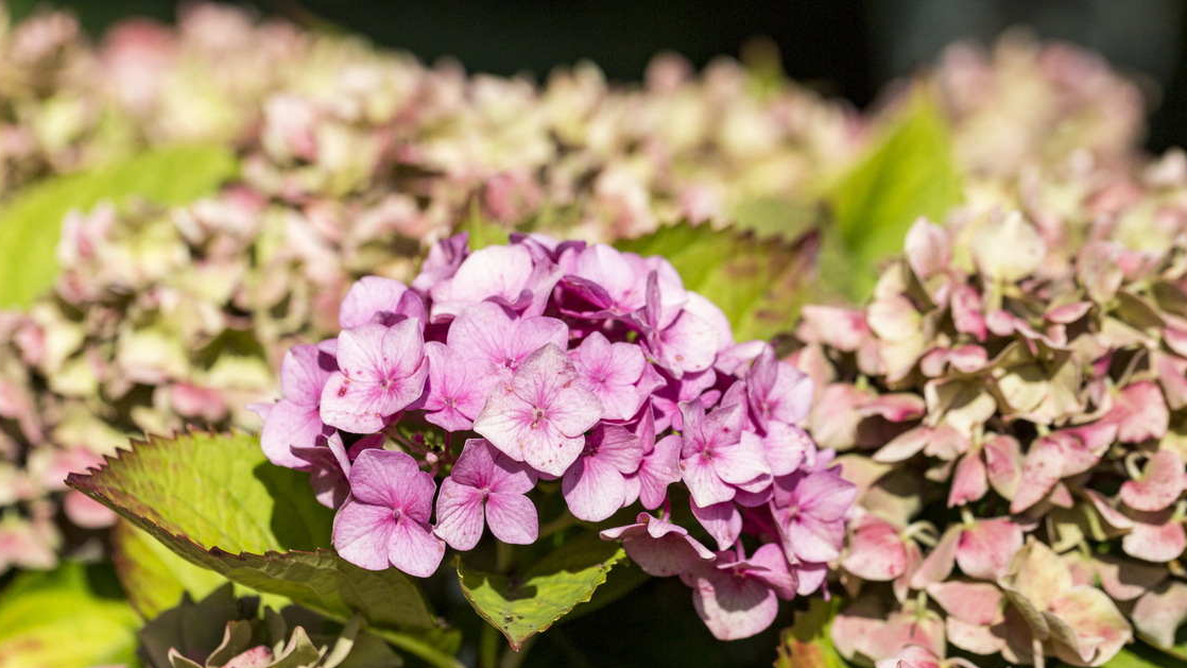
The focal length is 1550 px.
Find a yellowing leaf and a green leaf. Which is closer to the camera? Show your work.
Yellowing leaf: at (40, 641), depth ≈ 44.3 cm
Green leaf: at (247, 525), depth ≈ 36.8 cm
Comparison: 36.8 < 44.3
Closer: green leaf
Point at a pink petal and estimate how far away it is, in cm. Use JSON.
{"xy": [733, 604], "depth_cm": 35.1}
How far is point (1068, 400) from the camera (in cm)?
36.6
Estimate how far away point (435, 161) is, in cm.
50.6
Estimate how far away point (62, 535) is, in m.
0.471
